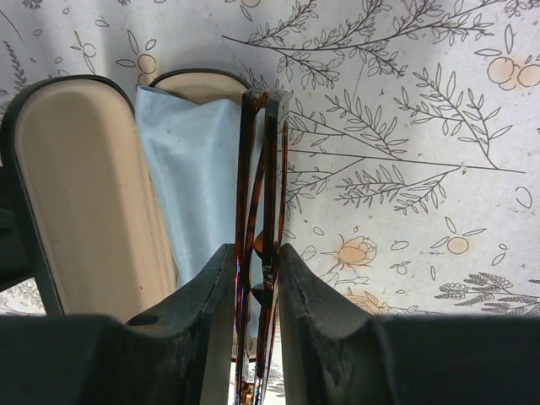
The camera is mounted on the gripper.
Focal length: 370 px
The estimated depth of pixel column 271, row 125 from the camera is 12.1 cm.
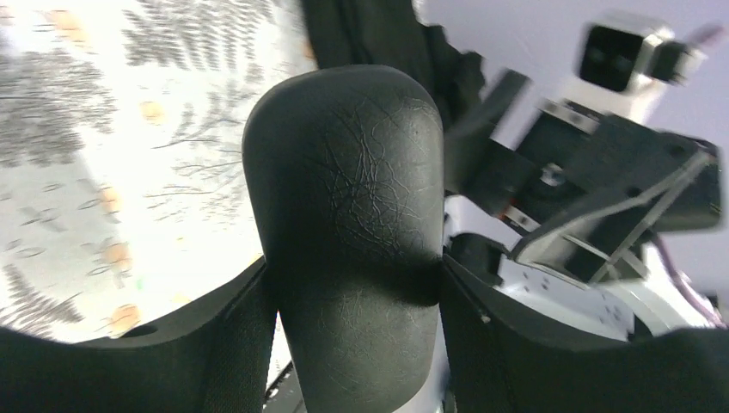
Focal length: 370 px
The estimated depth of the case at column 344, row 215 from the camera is 10.9 cm.
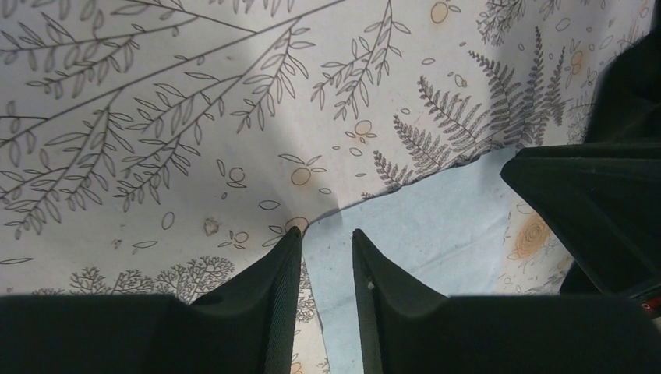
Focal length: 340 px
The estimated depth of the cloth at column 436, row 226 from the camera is 19.4 cm.
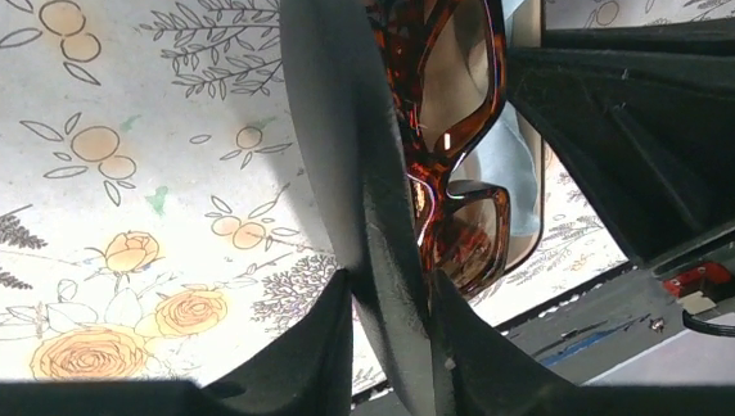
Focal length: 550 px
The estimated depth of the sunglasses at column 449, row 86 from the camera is 15.4 cm.
